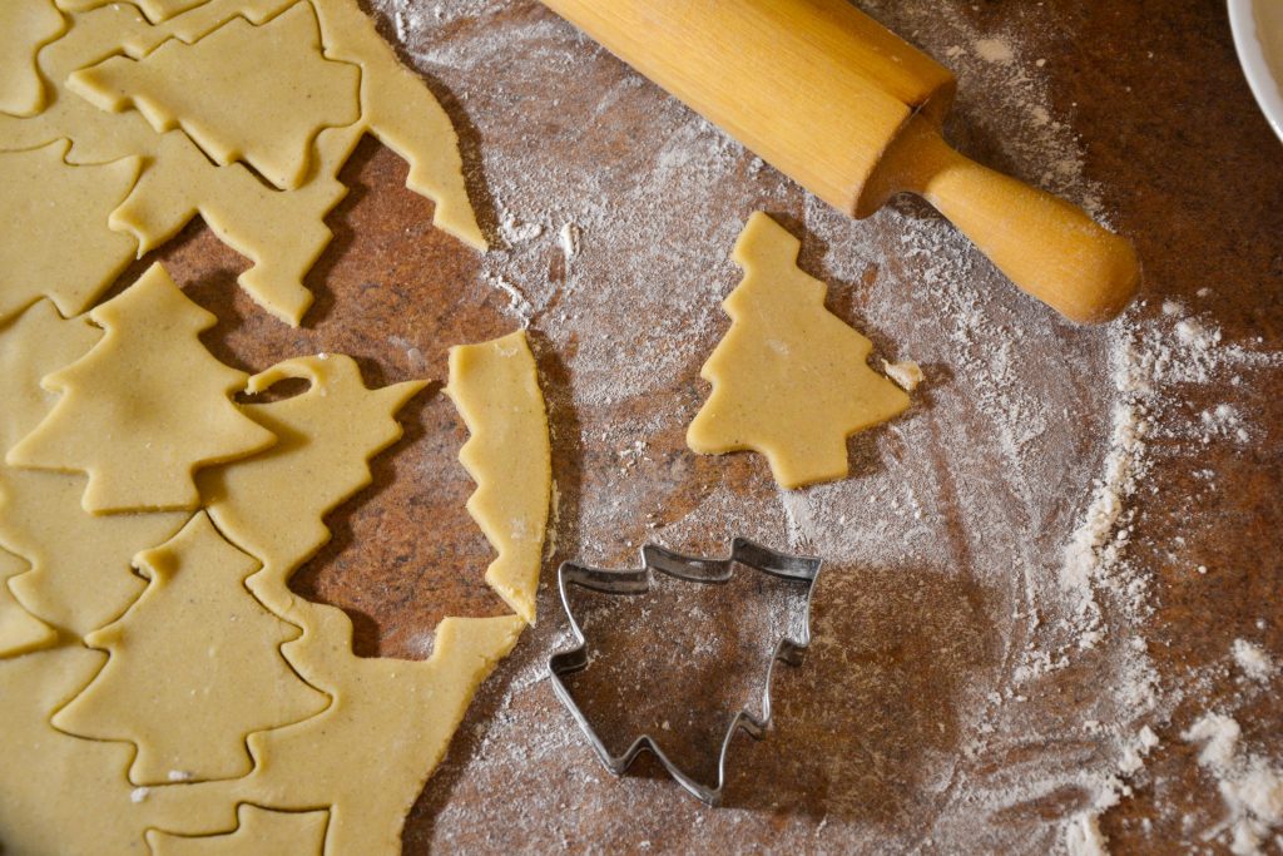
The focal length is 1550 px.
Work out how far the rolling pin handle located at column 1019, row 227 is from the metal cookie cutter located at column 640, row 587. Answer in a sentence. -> The direct distance between the rolling pin handle located at column 1019, row 227 and the metal cookie cutter located at column 640, row 587 works out to 5.6 inches.
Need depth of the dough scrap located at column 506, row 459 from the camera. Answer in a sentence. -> The dough scrap located at column 506, row 459 appears at a camera distance of 17.2 inches.
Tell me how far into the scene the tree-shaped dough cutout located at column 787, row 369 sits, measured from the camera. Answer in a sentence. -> The tree-shaped dough cutout located at column 787, row 369 appears at a camera distance of 17.5 inches.
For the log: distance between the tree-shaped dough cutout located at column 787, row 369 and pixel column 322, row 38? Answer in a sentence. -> Measured point to point, the tree-shaped dough cutout located at column 787, row 369 and pixel column 322, row 38 are 7.1 inches apart.
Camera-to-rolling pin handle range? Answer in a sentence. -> The distance from the camera to the rolling pin handle is 16.6 inches.
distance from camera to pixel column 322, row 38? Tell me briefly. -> Pixel column 322, row 38 sits 19.0 inches from the camera.
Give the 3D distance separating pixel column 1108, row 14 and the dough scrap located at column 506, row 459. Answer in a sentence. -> Taking depth into account, pixel column 1108, row 14 and the dough scrap located at column 506, row 459 are 9.2 inches apart.
